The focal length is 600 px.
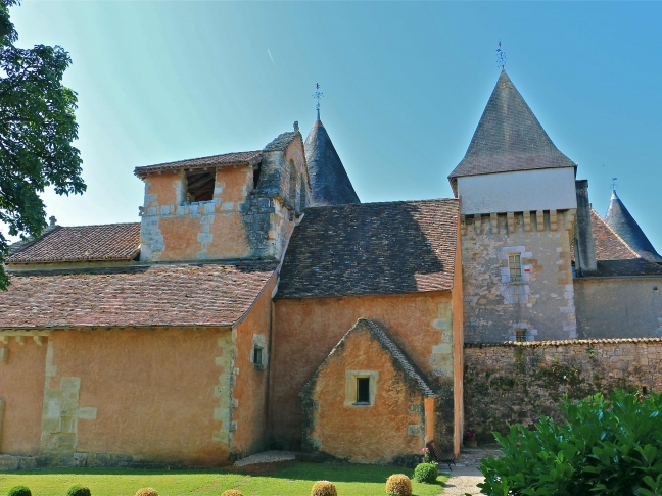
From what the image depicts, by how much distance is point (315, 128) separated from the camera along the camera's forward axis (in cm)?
2898

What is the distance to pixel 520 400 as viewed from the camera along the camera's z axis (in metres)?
17.0

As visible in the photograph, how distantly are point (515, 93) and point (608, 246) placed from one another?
26.0 feet

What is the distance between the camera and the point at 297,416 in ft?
49.7

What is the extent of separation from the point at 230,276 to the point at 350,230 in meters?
4.13

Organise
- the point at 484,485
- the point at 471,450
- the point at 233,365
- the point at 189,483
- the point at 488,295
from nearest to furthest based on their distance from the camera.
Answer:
the point at 484,485, the point at 189,483, the point at 233,365, the point at 471,450, the point at 488,295

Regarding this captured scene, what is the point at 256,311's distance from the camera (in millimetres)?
14674

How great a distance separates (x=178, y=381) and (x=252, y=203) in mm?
5527

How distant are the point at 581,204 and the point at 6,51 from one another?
22304 millimetres

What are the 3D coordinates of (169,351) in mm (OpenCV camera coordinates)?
(-3700, 2368, 13595)

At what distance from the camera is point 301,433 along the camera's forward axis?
570 inches

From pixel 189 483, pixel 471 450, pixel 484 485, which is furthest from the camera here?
pixel 471 450

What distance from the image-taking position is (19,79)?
35.8 feet

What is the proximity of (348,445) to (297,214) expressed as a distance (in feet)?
24.9

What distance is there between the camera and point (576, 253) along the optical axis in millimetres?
25275

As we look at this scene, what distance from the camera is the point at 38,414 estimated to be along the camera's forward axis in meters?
14.1

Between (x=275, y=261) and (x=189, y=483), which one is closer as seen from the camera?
(x=189, y=483)

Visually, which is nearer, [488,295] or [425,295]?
[425,295]

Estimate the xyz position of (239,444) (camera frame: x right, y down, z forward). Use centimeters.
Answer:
(-204, 439, 1331)

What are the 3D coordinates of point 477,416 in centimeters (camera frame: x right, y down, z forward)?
(418, 483, 1715)

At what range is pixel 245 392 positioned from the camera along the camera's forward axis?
13905 millimetres

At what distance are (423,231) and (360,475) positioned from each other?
7.44 meters

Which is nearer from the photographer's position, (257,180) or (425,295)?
(425,295)
